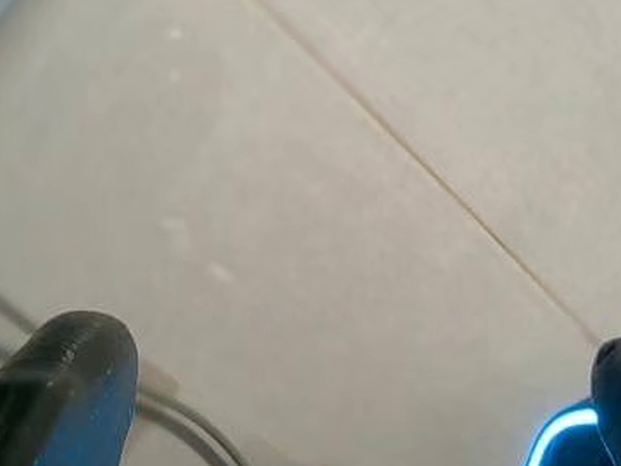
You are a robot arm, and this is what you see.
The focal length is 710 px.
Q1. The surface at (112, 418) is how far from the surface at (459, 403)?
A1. roughly 48.5 centimetres

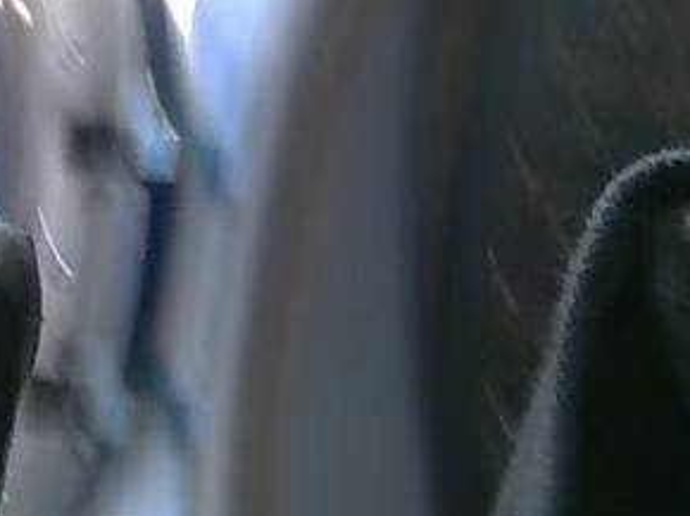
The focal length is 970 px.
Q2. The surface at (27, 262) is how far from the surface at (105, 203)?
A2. roughly 20.6 centimetres

